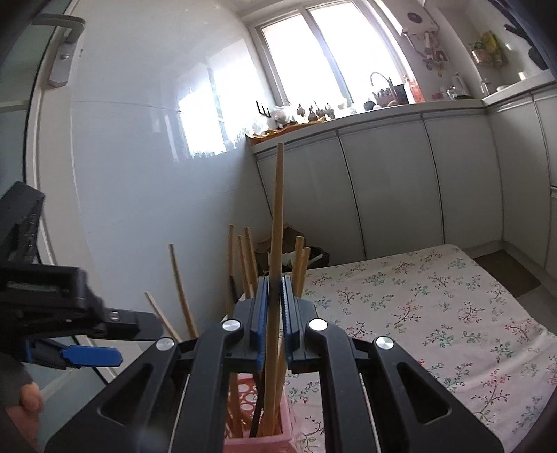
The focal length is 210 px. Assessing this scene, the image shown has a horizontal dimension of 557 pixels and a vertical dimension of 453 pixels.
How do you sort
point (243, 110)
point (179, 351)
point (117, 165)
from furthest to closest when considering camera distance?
point (243, 110) > point (117, 165) > point (179, 351)

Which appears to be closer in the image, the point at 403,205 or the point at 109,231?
the point at 109,231

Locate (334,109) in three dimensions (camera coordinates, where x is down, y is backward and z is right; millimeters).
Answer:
(-859, -1309, 418)

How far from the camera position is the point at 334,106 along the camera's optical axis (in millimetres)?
1306

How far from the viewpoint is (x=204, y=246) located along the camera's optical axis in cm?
59.2

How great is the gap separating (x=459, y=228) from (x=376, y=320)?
2.615 ft

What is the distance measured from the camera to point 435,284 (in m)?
0.324

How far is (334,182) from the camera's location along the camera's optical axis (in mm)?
876

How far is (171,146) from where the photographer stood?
1.696 ft

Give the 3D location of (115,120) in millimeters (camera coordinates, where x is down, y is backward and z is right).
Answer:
(-259, -345, -373)

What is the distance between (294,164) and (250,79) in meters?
0.754

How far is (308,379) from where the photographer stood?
238 millimetres

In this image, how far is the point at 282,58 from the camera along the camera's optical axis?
4.519 ft

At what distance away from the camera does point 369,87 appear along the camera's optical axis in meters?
1.211

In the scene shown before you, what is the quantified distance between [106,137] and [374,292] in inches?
25.92

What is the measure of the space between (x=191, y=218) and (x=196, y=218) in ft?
0.070

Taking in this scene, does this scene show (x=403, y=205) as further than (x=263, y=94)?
No
